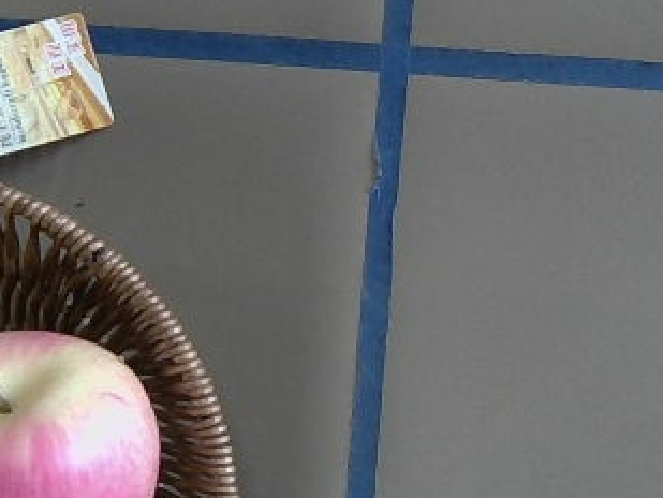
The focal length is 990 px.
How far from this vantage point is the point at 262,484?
1.188 ft

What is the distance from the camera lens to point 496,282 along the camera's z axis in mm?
347

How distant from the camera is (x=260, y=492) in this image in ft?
1.189

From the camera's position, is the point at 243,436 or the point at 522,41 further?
the point at 243,436

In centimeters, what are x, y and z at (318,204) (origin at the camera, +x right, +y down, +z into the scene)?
(-0.4, -1.6, 35.2)

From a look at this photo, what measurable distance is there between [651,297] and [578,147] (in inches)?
2.29

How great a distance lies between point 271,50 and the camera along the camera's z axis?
1.147ft

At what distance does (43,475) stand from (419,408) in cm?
13.2

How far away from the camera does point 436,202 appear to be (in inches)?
13.66

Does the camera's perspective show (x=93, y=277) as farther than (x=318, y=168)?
No

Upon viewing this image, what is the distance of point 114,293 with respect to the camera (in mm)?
324

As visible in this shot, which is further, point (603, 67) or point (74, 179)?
point (74, 179)

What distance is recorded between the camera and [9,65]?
1.156ft

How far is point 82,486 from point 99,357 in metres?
0.043

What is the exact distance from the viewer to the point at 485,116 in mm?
342

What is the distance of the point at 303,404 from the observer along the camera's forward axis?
1.175ft

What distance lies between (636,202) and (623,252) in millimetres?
18

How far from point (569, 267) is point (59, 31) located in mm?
199

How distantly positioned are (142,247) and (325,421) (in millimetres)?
90

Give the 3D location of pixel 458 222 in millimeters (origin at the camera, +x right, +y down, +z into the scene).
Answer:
(45, -9, 347)

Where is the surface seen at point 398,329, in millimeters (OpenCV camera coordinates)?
(24, 28, 352)
